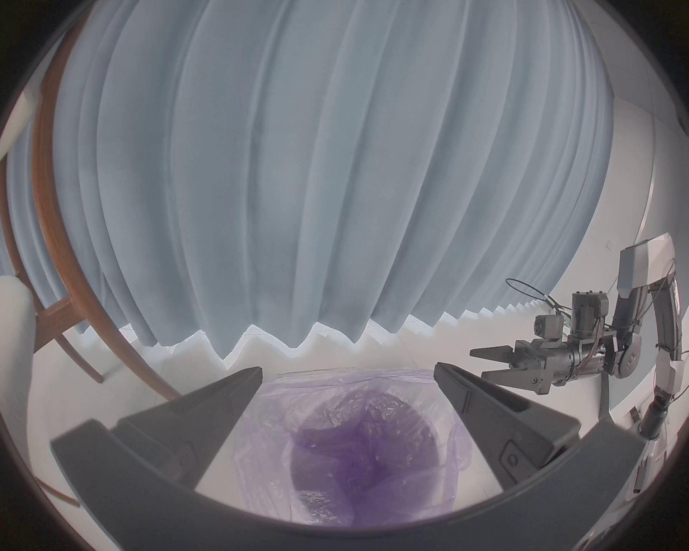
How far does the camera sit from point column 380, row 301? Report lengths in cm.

About 60.5 centimetres.

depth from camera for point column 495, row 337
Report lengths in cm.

About 79.1 centimetres.

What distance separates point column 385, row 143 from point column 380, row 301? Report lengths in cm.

About 45.3 centimetres.

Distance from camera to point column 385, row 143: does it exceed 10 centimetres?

Yes.

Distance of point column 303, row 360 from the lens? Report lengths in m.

About 0.519 metres.

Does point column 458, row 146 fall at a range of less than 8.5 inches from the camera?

No.

